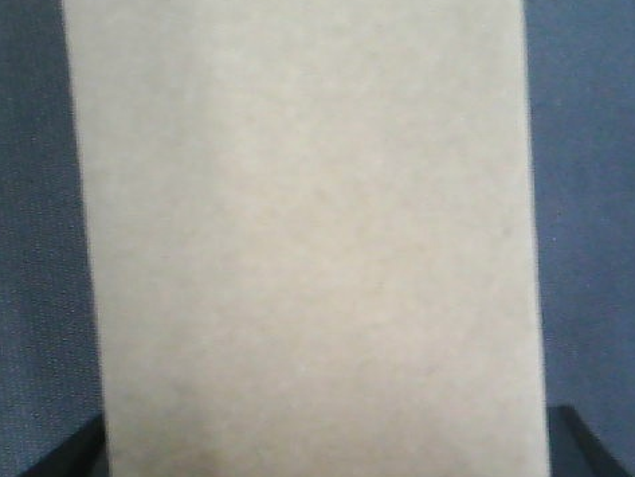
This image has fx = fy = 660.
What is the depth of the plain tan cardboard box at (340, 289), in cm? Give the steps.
Actual span: about 5.1 cm
Edge pixels: (96, 303), (535, 278)
Span in the image = sqrt((535 - 96)^2 + (303 - 278)^2) = 440 px
Depth = focal length * actual span / span in the image = 660 * 5.1 / 440 = 7.6 cm
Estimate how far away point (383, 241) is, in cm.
7.5
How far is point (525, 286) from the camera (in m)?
0.078
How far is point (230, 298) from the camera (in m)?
0.076
